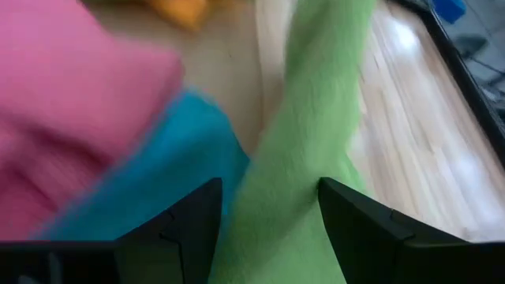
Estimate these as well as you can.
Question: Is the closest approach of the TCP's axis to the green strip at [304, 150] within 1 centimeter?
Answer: no

